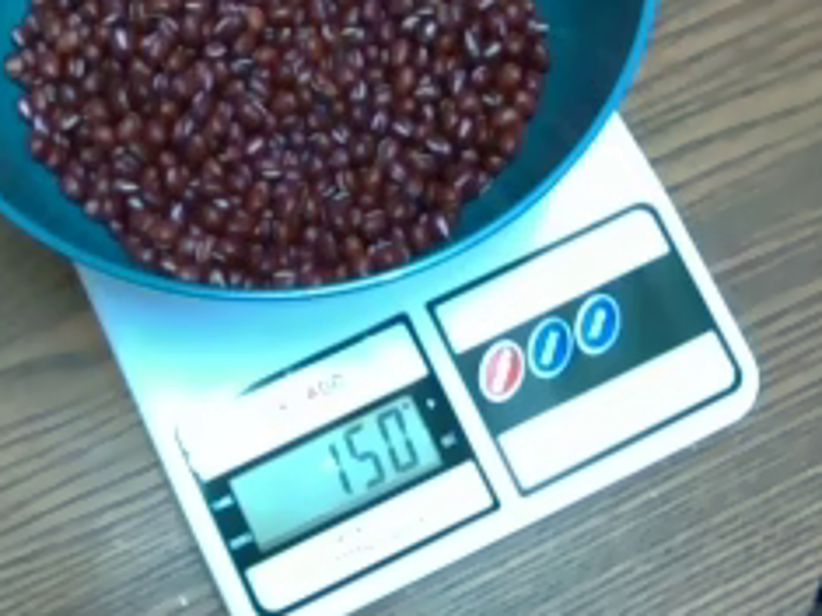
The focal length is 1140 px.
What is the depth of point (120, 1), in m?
0.29
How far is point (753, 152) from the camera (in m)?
0.33
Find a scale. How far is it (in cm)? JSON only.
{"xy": [383, 418], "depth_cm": 29.6}
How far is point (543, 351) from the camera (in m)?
0.30
